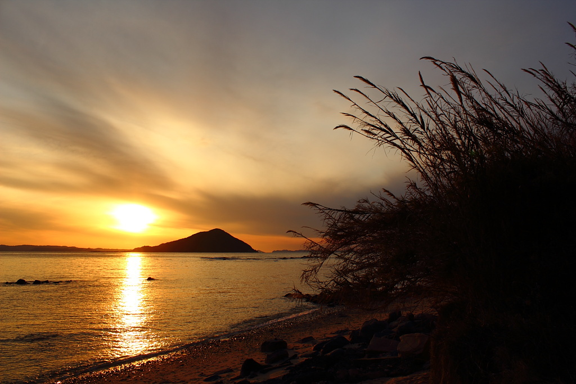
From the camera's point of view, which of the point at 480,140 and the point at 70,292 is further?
the point at 70,292

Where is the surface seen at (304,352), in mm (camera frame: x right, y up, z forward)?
(564, -5472, 11539)

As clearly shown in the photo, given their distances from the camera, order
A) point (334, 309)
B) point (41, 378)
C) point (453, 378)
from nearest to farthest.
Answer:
point (453, 378)
point (41, 378)
point (334, 309)

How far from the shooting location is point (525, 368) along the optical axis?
336 cm

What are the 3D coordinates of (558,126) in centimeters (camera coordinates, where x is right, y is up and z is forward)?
(413, 99, 517)

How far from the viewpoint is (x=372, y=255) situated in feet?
17.1

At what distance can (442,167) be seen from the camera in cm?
435

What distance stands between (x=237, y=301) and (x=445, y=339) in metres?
24.4

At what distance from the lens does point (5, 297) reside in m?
29.2

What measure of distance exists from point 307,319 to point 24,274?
189 feet

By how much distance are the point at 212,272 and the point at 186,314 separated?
40205 millimetres

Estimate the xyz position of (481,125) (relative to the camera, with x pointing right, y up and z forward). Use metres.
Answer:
(2.74, 0.94, 4.80)

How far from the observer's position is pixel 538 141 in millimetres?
4480

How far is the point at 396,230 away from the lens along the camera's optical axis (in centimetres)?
477

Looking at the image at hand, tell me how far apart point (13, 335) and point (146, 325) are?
5.79m

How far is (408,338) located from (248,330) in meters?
11.0

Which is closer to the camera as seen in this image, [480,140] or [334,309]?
[480,140]

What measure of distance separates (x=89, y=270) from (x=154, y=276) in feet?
73.5

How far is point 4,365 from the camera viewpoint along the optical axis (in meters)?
11.8

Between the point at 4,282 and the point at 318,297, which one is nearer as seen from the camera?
the point at 318,297

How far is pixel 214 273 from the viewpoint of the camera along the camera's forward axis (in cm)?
5784

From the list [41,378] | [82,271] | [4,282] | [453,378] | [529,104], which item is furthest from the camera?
[82,271]

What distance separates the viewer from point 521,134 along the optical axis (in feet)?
15.5
